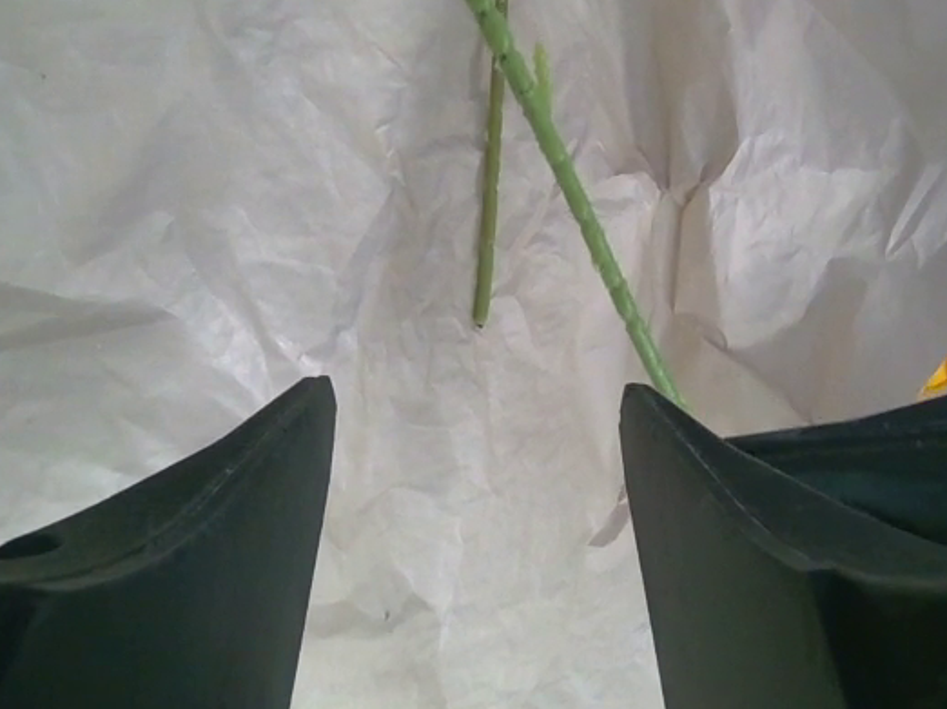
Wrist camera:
Operator: To center the gripper on the paper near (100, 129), go left or right?
Robot: Left.
